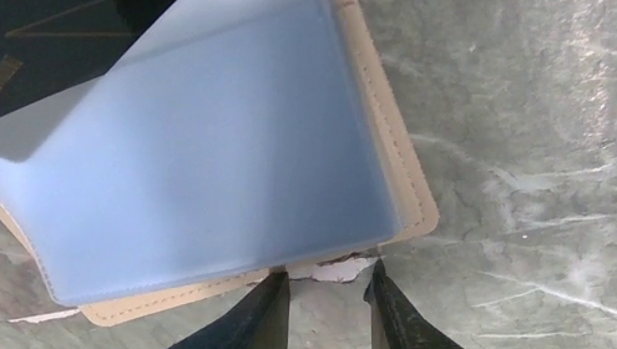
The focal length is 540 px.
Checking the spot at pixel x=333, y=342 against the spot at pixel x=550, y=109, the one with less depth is the spot at pixel x=550, y=109.
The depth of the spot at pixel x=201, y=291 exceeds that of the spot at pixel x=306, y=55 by 4.2 cm.
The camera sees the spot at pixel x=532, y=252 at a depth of 13.8 cm.
